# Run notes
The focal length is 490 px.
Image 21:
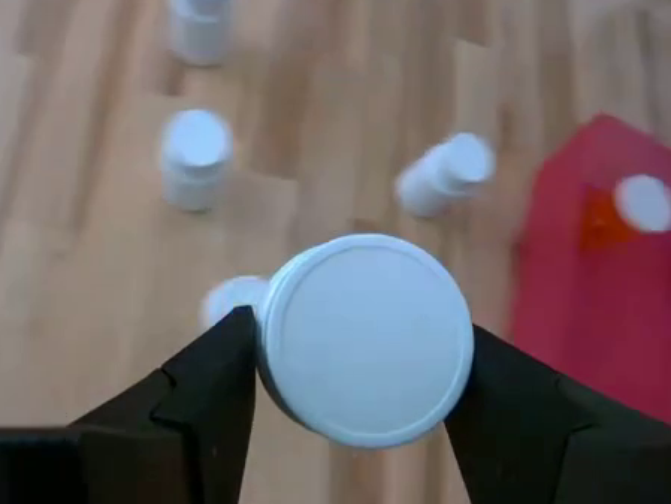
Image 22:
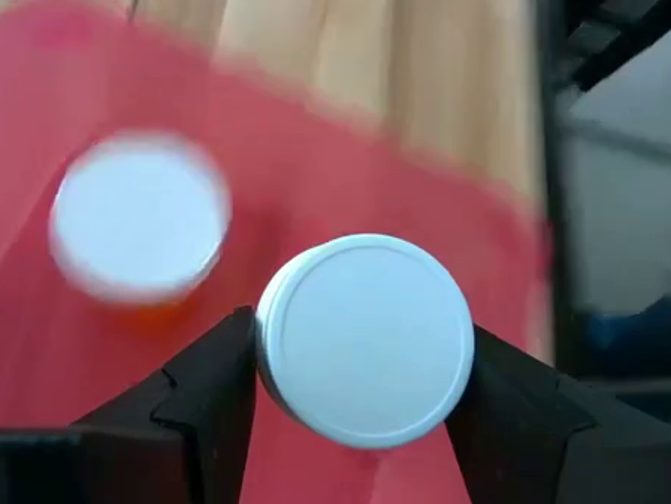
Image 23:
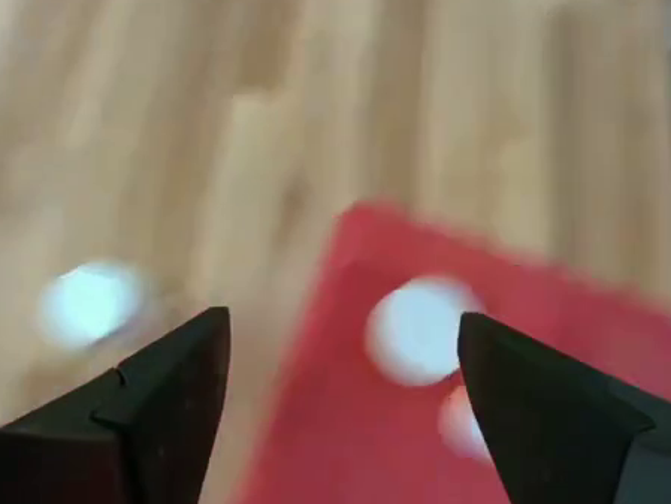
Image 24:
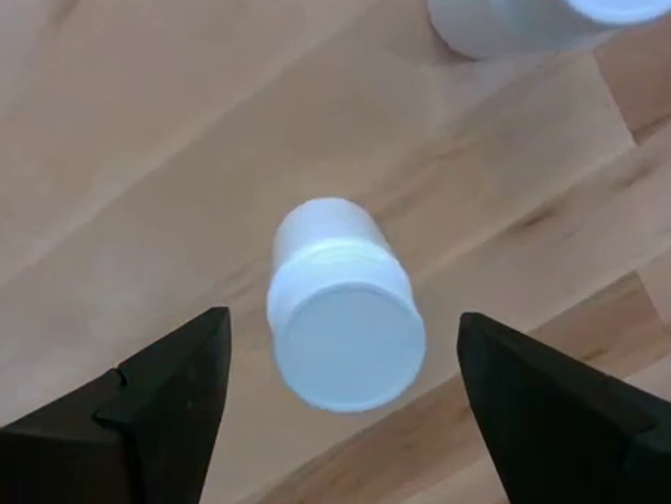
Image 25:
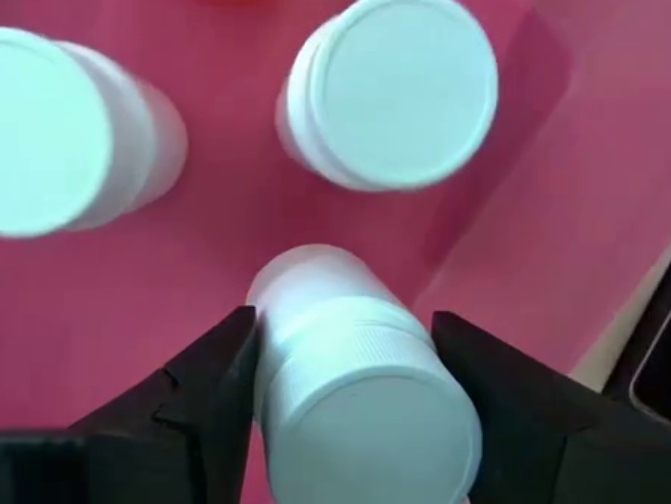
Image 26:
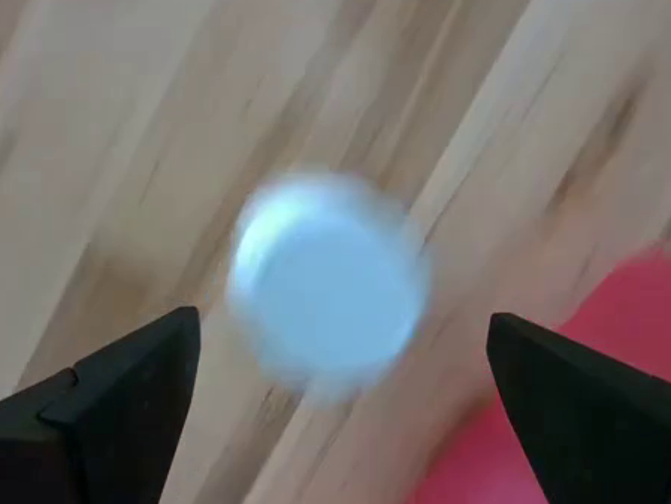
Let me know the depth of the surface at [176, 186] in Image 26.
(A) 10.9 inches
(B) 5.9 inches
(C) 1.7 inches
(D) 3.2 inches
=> B
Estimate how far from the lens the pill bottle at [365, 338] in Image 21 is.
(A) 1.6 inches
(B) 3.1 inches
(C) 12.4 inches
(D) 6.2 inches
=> B
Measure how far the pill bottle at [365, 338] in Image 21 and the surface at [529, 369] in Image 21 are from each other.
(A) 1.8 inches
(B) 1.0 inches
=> B
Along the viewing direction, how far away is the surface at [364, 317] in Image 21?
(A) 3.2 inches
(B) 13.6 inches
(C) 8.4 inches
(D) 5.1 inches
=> A
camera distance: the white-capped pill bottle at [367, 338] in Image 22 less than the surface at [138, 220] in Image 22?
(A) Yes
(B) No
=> A
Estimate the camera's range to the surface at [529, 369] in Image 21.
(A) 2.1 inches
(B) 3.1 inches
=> B
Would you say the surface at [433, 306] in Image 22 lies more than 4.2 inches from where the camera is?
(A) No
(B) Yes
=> A
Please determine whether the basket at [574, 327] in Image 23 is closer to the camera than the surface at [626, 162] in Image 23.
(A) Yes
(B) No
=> A
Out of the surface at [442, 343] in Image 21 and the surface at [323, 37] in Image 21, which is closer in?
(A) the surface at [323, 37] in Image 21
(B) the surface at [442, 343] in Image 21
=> B
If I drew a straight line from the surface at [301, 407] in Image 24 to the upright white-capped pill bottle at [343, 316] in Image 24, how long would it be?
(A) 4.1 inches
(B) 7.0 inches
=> A
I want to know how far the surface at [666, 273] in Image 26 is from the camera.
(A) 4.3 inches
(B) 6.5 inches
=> B
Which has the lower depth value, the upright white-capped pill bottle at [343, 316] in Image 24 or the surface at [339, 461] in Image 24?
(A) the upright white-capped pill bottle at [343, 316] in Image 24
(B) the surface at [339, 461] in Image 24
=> A
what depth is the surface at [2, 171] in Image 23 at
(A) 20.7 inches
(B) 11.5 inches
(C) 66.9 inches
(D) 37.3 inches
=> B
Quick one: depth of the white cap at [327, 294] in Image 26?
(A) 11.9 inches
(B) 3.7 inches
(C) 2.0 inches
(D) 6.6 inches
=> B
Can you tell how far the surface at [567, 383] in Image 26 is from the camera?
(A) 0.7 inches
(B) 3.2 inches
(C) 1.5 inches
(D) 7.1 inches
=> B
